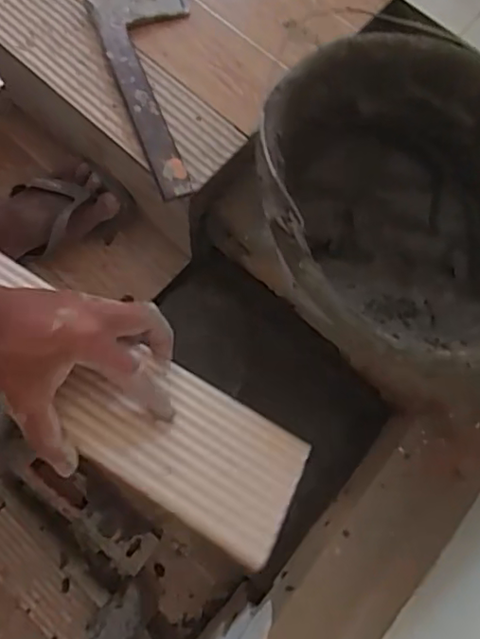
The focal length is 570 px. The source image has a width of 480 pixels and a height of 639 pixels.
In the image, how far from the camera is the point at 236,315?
2.646ft

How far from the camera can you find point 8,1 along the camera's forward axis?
62.8 centimetres

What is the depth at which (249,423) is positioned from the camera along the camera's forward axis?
482mm

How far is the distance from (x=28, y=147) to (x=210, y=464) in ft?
1.890

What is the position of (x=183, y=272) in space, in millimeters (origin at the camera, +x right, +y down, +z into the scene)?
(-80, -72, 796)

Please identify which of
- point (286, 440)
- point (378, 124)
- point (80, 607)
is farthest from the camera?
point (80, 607)

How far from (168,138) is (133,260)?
0.244m

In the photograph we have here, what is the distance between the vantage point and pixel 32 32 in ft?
2.042

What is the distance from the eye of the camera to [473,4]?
0.657 m

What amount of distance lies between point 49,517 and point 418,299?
2.189 feet

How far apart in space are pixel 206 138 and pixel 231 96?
0.061 meters

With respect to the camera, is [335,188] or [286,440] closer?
[286,440]

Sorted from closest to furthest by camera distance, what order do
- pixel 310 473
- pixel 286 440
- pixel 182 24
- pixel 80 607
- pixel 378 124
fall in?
pixel 286 440
pixel 378 124
pixel 182 24
pixel 310 473
pixel 80 607

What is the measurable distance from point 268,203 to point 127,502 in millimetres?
640

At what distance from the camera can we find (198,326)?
2.635 feet

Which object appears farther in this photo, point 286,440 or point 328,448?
point 328,448

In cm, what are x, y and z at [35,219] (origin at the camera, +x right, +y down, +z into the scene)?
(-26.5, -13.5, 72.8)

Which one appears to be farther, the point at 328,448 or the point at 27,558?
the point at 27,558

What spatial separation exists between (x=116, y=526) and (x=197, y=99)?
2.090ft

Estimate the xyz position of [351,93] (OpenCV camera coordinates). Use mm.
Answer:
(105, -217, 515)

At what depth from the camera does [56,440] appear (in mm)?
414

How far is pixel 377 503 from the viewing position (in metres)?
0.638

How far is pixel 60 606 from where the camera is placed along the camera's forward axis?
35.84 inches
